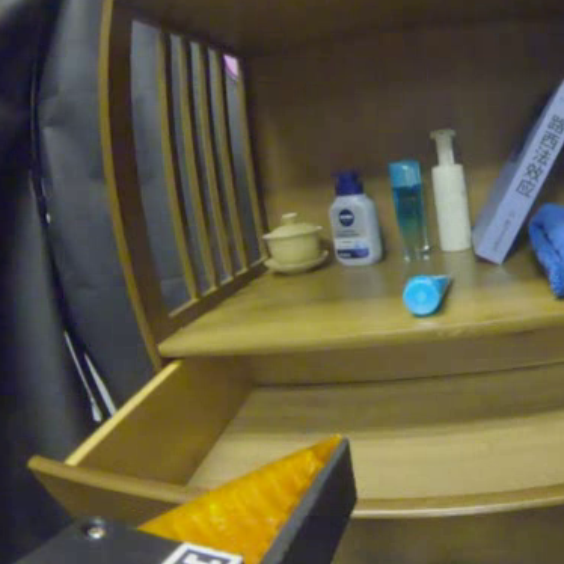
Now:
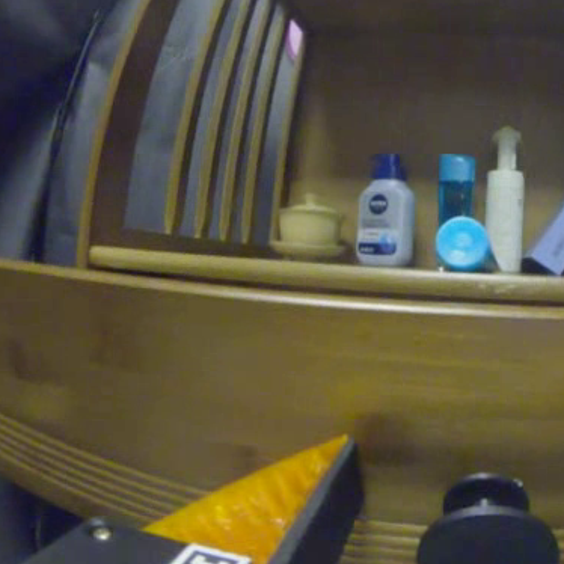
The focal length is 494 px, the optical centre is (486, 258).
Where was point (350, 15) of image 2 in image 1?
[278, 39]
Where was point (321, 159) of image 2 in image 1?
[286, 171]
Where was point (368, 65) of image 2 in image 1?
[306, 78]
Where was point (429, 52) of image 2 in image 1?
[358, 57]
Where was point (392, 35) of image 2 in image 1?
[321, 45]
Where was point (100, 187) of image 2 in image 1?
[145, 292]
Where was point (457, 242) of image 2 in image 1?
[420, 294]
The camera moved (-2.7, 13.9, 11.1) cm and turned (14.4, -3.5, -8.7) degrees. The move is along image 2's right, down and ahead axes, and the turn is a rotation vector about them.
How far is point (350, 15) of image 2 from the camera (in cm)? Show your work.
In image 1: (278, 39)
Lens distortion: too large to triangulate
Depth by eye ~ 56.6 cm
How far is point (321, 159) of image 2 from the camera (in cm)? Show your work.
In image 1: (286, 171)
Lens distortion: too large to triangulate
Depth by eye ~ 61.7 cm
